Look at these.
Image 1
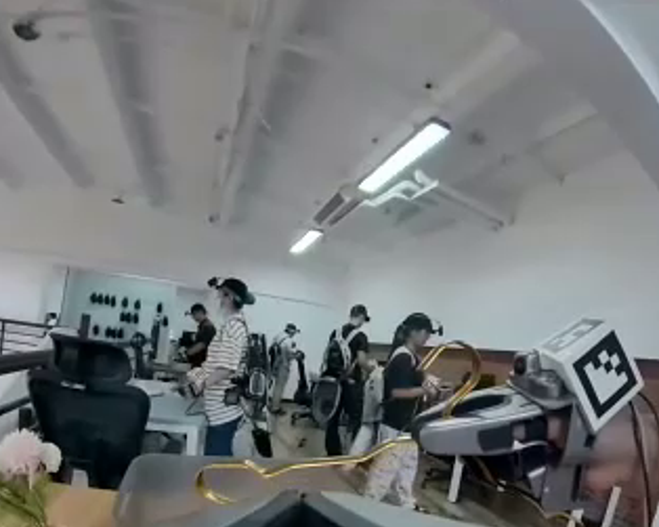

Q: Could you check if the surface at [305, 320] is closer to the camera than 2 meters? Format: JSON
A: {"value": false}
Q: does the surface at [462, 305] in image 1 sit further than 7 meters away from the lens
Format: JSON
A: {"value": false}
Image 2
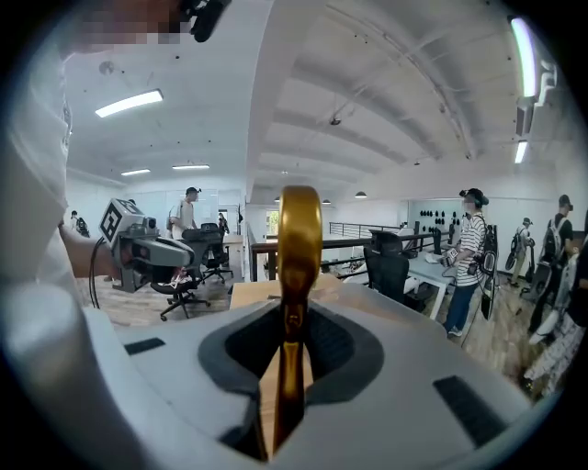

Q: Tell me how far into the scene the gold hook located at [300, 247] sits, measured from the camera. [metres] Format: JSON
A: {"value_m": 0.08}
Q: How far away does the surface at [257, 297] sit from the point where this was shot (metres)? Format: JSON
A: {"value_m": 0.78}
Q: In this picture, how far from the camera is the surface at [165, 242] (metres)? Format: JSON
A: {"value_m": 0.21}
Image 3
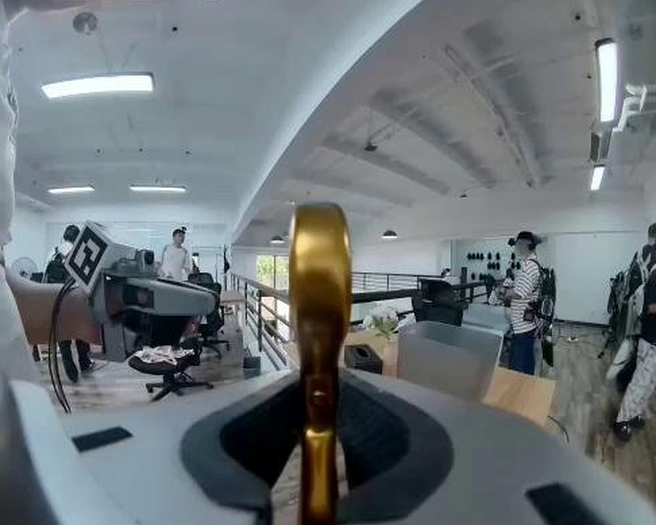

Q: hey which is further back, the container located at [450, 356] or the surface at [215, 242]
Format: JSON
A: {"value": "surface at [215, 242]"}
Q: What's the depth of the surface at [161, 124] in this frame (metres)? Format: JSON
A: {"value_m": 2.55}
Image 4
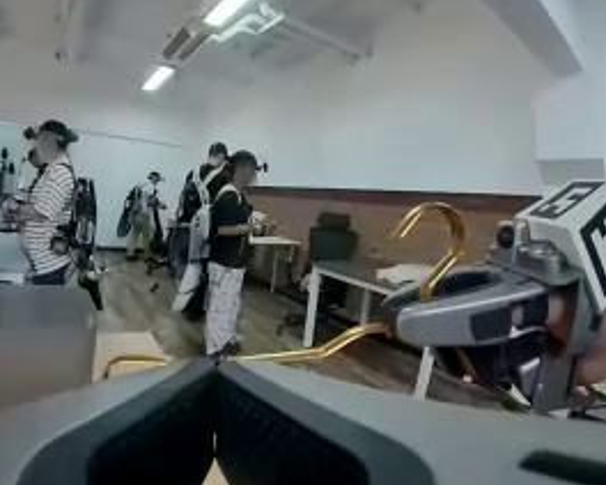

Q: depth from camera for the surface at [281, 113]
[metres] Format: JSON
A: {"value_m": 4.42}
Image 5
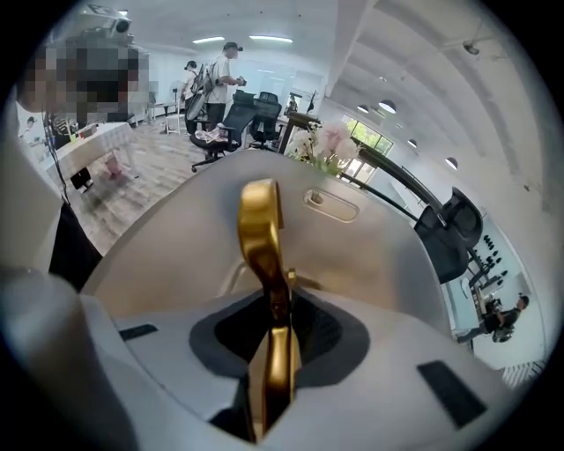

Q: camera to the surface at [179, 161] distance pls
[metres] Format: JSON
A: {"value_m": 1.67}
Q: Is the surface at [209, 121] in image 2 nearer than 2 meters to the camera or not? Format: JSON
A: {"value": false}
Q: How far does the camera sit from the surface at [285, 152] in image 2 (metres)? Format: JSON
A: {"value_m": 4.23}
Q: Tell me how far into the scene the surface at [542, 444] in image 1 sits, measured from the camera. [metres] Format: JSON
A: {"value_m": 0.20}
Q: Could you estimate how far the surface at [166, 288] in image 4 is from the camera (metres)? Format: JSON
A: {"value_m": 3.81}
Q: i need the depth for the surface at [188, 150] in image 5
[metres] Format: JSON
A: {"value_m": 1.94}
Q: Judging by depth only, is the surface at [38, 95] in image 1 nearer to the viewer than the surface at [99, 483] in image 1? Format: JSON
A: {"value": false}
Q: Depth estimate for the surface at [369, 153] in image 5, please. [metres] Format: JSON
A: {"value_m": 0.67}
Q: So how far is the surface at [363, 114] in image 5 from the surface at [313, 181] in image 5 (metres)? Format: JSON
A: {"value_m": 6.27}
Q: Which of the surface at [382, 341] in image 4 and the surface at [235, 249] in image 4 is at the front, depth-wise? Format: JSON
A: {"value": "surface at [235, 249] in image 4"}
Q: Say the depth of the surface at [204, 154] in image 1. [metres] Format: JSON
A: {"value_m": 4.20}
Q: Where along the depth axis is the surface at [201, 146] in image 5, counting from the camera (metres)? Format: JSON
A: {"value_m": 1.26}
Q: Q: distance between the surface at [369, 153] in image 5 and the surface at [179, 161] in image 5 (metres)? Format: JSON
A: {"value_m": 2.43}
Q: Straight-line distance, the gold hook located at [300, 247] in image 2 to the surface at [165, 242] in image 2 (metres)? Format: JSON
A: {"value_m": 0.28}
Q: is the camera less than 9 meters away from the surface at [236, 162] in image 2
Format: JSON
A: {"value": true}
